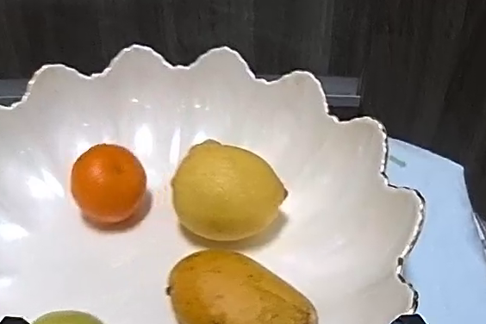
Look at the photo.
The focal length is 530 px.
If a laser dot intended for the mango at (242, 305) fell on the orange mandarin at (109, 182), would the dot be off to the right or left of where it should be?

Left

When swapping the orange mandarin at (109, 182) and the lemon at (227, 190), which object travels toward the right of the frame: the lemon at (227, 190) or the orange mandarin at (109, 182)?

The orange mandarin

